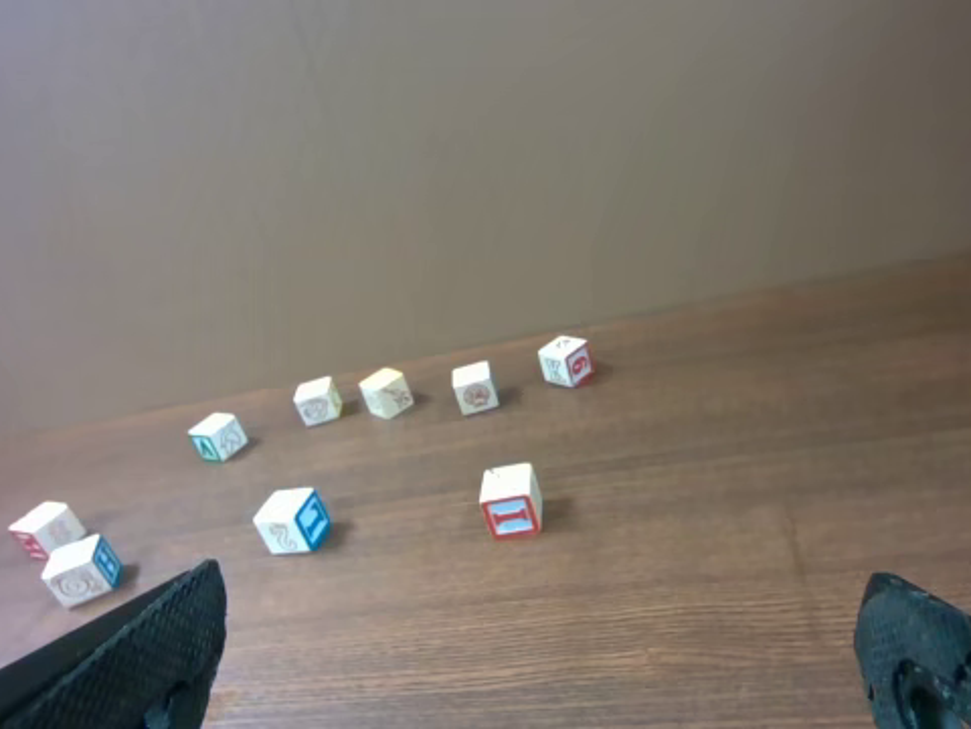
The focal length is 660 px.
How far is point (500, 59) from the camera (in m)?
0.527
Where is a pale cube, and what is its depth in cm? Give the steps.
Position in the image: (83, 570)
Opposite edges: (70, 545), (92, 597)
Span in the image = sqrt((92 - 70)**2 + (597 - 545)**2) = 56 px
Real span ~ 3.7 cm
Depth = focal length * real span / span in the image = 660 * 3.7 / 56 = 43.6 cm
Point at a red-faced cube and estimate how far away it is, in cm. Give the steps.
Position in the image: (563, 355)
Opposite edges: (560, 336), (572, 386)
Span in the image = sqrt((572 - 560)**2 + (386 - 336)**2) = 51 px
Real span ~ 4.2 cm
Depth = focal length * real span / span in the image = 660 * 4.2 / 51 = 54.4 cm
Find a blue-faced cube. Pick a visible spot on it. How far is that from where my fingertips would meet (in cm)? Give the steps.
Where the fingertips would meet: pixel (540, 603), depth ~ 9.5 cm
Blue-faced cube: pixel (294, 517), depth ~ 40.8 cm
Ahead = object depth - fingertip depth = 40.8 - 9.5 = 31.3 cm
Right of the fingertips ~ -15.4 cm
Down from the fingertips ~ 6.2 cm
Total distance = sqrt(ahead**2 + right**2 + down**2) = sqrt(31.3**2 + (-15.4)**2 + 6.2**2) = 35.4 cm
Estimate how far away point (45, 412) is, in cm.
71.9
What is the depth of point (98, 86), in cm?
55.7
